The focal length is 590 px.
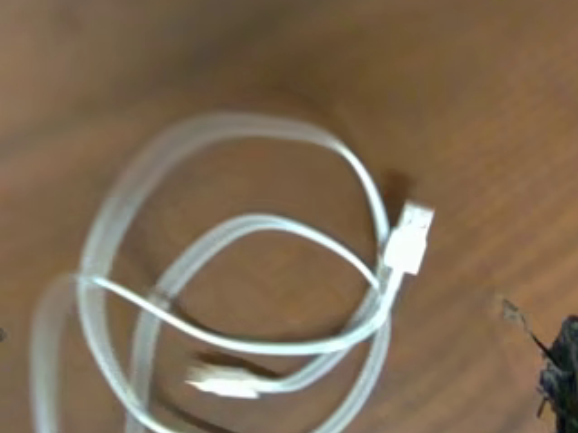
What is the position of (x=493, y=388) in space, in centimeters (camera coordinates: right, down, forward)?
(8.1, 6.8, 24.8)

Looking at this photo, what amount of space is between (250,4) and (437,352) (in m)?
0.18

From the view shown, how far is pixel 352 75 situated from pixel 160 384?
0.16m

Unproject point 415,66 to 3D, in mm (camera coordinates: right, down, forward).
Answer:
(58, -69, 271)

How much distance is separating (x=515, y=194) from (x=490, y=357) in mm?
69

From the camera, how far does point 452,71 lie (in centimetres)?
27.1

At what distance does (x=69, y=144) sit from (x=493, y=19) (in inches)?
8.06

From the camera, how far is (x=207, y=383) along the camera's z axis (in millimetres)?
245

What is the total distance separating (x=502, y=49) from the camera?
27.3cm

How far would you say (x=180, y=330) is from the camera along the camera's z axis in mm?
249

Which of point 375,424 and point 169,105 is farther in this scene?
point 169,105

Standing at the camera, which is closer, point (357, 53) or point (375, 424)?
point (375, 424)

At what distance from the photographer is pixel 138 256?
25.3cm

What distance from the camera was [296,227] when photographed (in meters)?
0.26

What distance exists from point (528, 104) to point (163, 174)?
16.6 cm

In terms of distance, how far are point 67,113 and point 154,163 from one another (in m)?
0.05

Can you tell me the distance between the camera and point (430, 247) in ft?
0.84

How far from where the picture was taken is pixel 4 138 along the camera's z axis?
26.1 centimetres

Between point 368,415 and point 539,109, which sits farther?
point 539,109

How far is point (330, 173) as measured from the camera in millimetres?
262

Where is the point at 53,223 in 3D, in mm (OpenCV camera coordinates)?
(-105, 3, 254)
